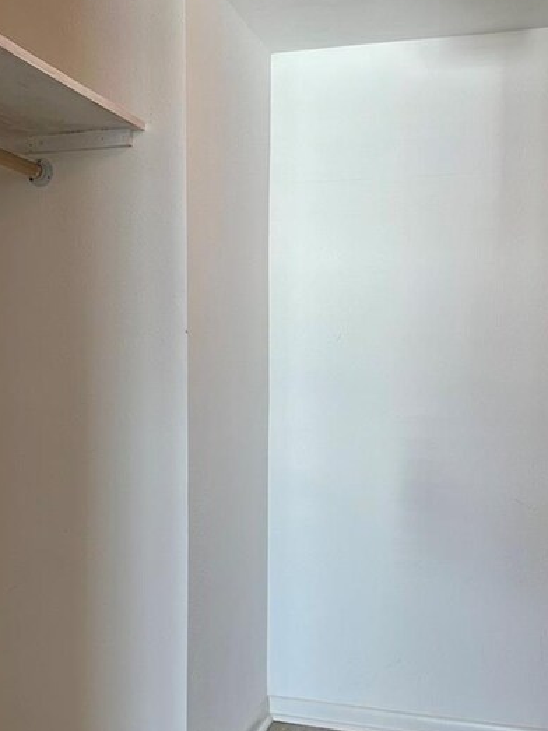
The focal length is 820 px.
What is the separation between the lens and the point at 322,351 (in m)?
2.72

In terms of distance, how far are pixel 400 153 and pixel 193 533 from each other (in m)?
1.37

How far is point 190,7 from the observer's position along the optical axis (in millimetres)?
2128

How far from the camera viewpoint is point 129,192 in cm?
213

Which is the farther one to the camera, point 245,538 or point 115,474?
point 245,538

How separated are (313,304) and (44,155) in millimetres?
970

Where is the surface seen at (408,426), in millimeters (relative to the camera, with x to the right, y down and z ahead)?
(436, 201, 2637)

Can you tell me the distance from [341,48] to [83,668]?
2026 millimetres

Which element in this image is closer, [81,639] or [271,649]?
[81,639]

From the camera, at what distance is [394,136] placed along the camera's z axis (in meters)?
2.65

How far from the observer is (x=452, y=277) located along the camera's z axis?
2601 millimetres

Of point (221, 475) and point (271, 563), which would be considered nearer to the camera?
point (221, 475)

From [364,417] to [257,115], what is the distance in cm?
101

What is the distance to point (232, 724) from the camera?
242 centimetres

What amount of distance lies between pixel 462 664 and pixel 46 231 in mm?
1823

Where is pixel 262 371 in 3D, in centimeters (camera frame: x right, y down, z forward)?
(-4, 2, 271)

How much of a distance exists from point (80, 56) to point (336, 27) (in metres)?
0.78

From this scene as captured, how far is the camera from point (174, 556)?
210 cm

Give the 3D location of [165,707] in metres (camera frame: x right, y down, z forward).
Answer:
(-0.29, 0.91, 2.10)

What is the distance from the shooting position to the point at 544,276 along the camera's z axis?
8.29ft

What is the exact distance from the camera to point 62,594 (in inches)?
86.1
